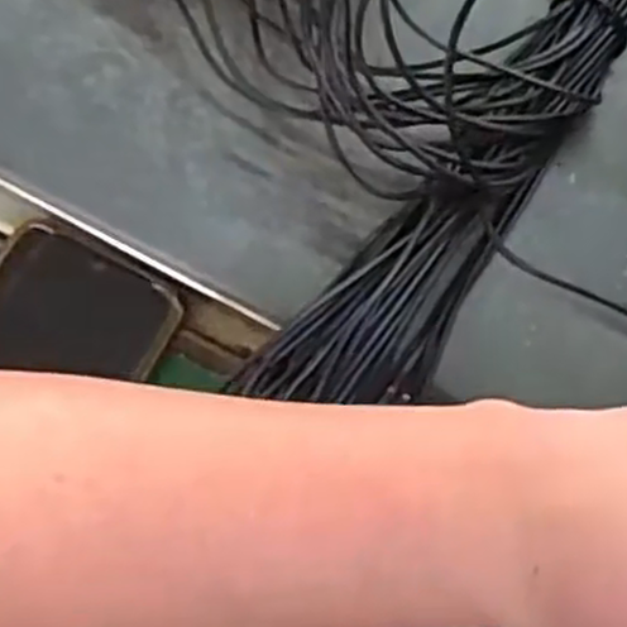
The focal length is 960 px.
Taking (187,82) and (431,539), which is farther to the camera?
(187,82)

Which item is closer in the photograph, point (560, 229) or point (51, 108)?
point (560, 229)

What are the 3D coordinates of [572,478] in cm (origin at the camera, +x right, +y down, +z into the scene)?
(6.4, 4.1, 23.8)

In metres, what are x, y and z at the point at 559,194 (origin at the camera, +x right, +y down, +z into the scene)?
(0.093, -0.045, 0.356)

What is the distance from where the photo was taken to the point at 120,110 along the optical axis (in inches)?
15.28

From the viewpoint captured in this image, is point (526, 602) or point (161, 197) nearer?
point (526, 602)

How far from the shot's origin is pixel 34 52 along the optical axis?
0.395 meters

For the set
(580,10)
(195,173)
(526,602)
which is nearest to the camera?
(526,602)

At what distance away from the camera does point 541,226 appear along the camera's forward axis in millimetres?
354

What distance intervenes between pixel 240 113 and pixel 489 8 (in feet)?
0.356

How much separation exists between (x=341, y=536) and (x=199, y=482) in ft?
0.118

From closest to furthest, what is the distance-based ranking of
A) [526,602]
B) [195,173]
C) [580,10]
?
[526,602], [580,10], [195,173]

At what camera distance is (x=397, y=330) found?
34.3 centimetres

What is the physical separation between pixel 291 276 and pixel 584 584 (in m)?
0.172

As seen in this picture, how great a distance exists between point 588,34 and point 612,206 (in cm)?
6.6

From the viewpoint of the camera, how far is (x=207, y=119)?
382 mm

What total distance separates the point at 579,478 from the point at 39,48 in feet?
0.911

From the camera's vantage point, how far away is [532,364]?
0.350m

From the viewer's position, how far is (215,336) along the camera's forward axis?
0.396m

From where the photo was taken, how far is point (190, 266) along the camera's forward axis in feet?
1.212

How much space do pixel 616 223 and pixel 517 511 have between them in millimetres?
157

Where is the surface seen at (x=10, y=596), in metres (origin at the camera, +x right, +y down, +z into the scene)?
(-0.062, 0.058, 0.223)

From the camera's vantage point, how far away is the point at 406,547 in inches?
9.36
